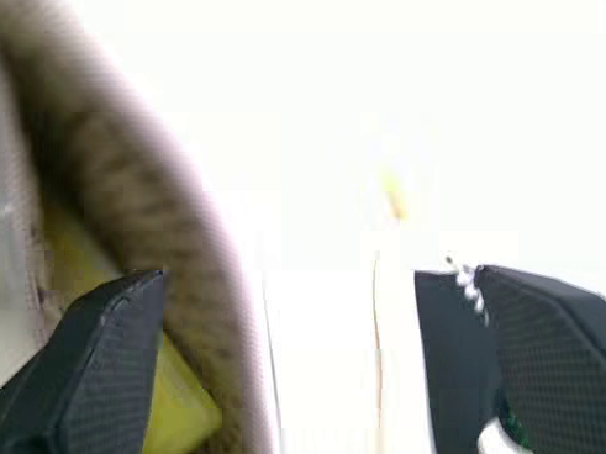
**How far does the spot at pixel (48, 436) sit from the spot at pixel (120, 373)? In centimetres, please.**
Approx. 2 centimeters

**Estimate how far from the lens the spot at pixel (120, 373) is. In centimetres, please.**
Approx. 7 centimeters

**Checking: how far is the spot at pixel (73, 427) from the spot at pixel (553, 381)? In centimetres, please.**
Approx. 7 centimeters

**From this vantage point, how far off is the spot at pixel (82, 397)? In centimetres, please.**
Approx. 6 centimeters

